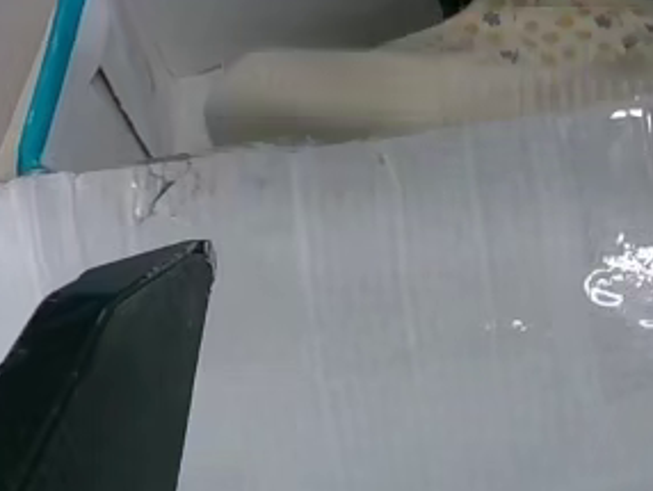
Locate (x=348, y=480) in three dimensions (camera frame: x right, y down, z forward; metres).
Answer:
(0.006, 0.059, 0.229)

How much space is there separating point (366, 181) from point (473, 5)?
9.5cm

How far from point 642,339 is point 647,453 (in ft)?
0.099

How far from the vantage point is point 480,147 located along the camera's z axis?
224 mm

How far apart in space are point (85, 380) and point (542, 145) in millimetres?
171

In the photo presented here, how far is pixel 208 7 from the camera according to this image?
0.339 m

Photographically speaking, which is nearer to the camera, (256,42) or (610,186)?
(610,186)

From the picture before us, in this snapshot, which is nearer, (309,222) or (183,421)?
(183,421)

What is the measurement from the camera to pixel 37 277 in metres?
0.232

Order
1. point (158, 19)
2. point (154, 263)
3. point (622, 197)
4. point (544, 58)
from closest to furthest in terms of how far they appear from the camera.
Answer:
point (154, 263) < point (622, 197) < point (544, 58) < point (158, 19)

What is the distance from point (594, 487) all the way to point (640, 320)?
0.045 m

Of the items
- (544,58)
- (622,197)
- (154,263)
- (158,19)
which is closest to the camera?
(154,263)

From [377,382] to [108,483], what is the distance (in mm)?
152

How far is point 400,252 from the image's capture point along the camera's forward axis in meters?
0.222

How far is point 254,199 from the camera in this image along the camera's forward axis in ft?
0.749

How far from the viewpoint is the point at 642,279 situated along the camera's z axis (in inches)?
8.31

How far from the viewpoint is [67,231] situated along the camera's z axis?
23.2 centimetres

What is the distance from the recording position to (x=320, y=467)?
9.02 inches

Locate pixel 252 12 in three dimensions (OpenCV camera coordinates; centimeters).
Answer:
(-2.7, -8.6, 33.8)

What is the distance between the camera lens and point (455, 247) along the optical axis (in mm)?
220

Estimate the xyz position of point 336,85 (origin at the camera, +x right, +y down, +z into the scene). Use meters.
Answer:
(0.003, -0.048, 0.271)

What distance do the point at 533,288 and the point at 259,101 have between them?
0.358ft
